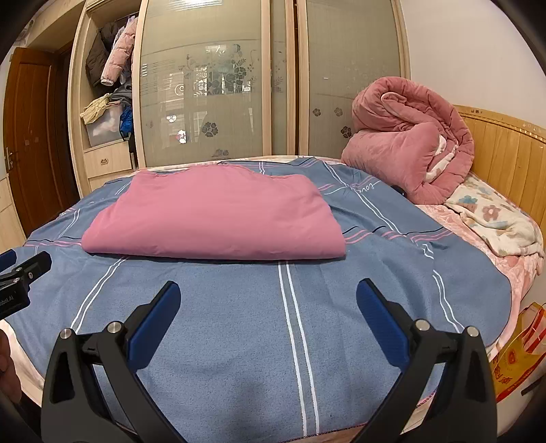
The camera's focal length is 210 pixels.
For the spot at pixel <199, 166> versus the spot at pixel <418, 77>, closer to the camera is the spot at pixel <199, 166>.
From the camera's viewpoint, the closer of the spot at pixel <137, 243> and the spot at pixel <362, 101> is the spot at pixel <137, 243>.
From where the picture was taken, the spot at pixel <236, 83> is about 0.978m away.
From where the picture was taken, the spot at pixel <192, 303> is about 0.243m away.
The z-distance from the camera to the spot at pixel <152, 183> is 0.459m.
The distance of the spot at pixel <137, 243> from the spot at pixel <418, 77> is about 1.707m.
